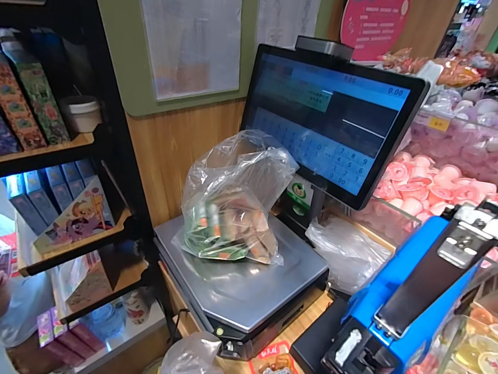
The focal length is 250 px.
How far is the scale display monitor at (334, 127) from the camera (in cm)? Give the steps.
Endpoints: (253, 63), (420, 107)
Physical size ≈ 36.9 cm
Size in pixels = √((420 − 253)² + (107 − 63)²) = 173 px
Distance = focal length × physical size ÷ size in pixels = 250 × 36.9 ÷ 173 = 53.3 cm
